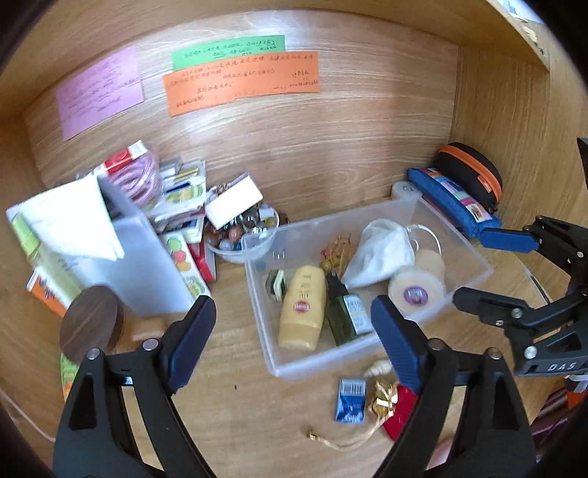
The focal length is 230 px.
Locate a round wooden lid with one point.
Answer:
[91, 324]

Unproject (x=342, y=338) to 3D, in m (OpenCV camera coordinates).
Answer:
(0.047, 0.097, 0.202)

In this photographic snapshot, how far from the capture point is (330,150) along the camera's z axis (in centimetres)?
33.8

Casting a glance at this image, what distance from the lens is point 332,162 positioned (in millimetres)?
353

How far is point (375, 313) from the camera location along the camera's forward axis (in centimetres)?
10.5

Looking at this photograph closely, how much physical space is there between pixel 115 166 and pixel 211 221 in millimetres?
142

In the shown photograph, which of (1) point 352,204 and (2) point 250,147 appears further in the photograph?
(1) point 352,204

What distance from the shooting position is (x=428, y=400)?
43mm

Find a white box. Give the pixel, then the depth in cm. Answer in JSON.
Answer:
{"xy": [235, 200], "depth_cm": 26.5}

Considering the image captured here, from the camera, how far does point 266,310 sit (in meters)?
0.265

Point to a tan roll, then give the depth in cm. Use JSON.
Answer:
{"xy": [417, 291], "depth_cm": 21.1}

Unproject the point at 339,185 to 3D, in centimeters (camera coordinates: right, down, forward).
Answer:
(8.0, -9.3, 38.4)

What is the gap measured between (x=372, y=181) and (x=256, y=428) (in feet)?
1.387

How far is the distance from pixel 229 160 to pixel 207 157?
3.3cm

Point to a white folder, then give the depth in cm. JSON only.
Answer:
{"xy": [147, 265], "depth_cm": 21.4}

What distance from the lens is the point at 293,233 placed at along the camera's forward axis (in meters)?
0.272

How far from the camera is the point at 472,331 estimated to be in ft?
0.669

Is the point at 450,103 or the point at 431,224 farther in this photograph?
the point at 450,103

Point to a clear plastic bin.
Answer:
[257,294]

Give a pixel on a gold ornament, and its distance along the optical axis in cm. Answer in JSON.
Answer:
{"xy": [384, 399], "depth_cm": 15.2}

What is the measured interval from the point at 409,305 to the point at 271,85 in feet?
1.055

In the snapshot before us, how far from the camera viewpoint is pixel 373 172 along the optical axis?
390mm

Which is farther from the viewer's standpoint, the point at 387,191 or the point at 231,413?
the point at 387,191
